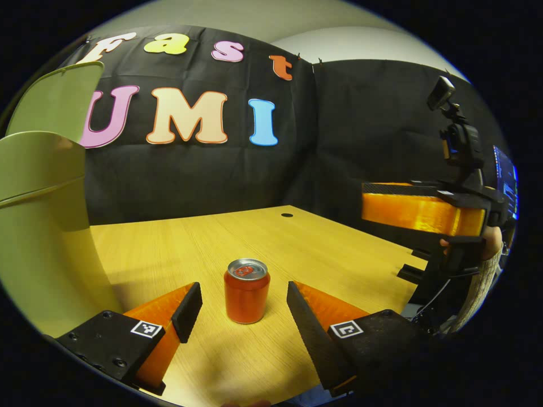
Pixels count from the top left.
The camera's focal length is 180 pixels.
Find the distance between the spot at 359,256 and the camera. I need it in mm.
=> around 418 millimeters
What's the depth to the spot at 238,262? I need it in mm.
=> around 196 millimeters
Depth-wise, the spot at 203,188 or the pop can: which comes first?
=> the pop can
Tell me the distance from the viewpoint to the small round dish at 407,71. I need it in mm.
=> not in the image
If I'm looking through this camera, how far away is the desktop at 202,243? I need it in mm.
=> around 435 millimeters
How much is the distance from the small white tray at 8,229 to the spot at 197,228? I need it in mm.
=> no small white tray in this image
